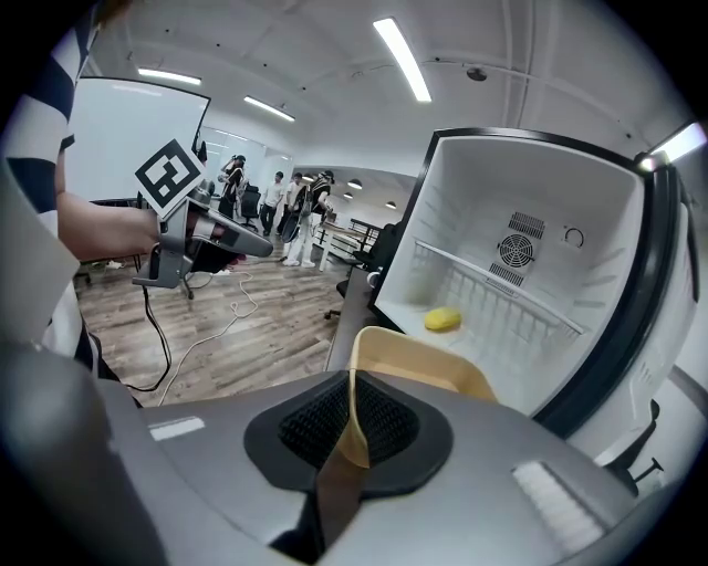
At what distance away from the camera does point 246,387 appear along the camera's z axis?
0.804 meters

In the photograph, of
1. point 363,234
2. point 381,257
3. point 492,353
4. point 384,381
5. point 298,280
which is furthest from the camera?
point 363,234

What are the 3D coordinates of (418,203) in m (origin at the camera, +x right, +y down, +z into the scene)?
(0.138, -0.172, 0.325)

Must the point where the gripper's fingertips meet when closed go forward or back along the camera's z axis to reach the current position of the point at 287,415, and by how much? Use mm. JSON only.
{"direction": "back", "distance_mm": 50}

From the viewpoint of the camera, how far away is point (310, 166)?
375.6cm

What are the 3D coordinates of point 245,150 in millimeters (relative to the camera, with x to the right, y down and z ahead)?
(-2787, -3402, 3132)

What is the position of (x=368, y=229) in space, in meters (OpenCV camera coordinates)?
(0.314, -1.170, 3.468)

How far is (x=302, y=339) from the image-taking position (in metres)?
1.327

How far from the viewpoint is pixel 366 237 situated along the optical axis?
3.387 metres

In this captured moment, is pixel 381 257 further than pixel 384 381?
Yes

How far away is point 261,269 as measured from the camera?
86.59 inches

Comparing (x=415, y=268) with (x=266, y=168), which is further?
(x=266, y=168)

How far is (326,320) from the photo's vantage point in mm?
1681

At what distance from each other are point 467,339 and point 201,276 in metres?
2.350

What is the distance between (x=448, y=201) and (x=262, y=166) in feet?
17.050

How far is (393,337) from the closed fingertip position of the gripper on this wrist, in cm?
6.4

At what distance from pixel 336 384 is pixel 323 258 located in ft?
9.376

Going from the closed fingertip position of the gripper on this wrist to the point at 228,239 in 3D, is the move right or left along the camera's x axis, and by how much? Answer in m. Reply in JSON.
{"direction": "left", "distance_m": 0.141}

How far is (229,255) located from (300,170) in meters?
5.279

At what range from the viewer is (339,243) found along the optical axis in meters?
3.797

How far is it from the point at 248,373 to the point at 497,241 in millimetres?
1368

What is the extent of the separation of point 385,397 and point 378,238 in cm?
318.6

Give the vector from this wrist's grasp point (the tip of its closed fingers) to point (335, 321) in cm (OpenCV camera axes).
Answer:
(-18.6, 33.5, 159.8)

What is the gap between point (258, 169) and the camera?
3.595 m

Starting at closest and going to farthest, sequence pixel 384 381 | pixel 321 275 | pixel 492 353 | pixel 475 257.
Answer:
pixel 384 381, pixel 492 353, pixel 475 257, pixel 321 275

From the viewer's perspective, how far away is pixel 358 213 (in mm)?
4331

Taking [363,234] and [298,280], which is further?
[363,234]
